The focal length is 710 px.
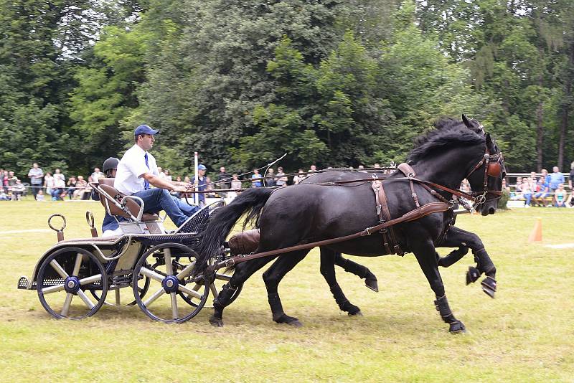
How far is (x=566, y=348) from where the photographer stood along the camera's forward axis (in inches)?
247

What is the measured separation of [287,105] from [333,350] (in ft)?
79.1

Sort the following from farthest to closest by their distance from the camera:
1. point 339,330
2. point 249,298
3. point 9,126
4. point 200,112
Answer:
point 9,126 > point 200,112 > point 249,298 > point 339,330

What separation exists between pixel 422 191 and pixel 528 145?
3797cm

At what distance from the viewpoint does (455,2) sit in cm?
4553

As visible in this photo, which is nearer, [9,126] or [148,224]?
[148,224]

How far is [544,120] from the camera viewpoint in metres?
44.9

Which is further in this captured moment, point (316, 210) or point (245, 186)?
point (245, 186)

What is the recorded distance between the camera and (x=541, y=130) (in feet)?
146

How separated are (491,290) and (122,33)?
37.5 meters

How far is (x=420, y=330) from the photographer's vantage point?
714cm

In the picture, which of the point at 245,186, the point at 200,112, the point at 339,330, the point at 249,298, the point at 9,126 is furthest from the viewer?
the point at 9,126

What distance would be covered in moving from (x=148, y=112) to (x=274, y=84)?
23.1ft

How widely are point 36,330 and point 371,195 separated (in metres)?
3.60

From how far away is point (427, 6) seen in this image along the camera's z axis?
151ft

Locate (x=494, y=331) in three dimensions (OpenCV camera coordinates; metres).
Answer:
(2.06, 1.38, 7.01)

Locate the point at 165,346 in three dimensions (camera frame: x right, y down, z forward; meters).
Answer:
(-1.09, 1.39, 6.35)

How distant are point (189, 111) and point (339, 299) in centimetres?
2449

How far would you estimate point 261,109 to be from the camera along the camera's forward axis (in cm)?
2878

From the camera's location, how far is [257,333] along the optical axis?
7.04m

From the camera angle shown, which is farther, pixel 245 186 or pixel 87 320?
pixel 245 186

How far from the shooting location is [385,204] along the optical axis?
7.19 m

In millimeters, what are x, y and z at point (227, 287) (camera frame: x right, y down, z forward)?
(-626, 1021, 7496)
